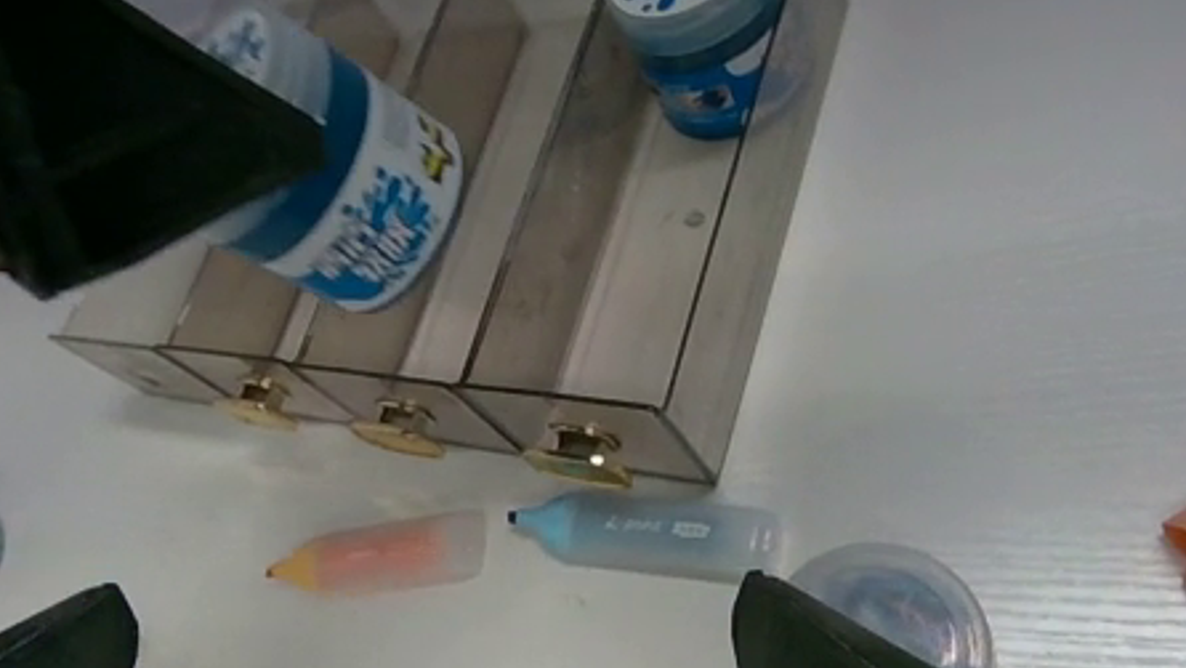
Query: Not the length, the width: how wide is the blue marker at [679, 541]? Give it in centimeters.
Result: 2.4
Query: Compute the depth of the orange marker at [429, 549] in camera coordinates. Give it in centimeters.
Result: 41.4
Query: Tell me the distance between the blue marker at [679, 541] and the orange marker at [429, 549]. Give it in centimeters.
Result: 10.2
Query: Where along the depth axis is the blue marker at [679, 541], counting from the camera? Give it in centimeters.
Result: 36.1
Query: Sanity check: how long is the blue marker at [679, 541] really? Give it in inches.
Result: 3.9
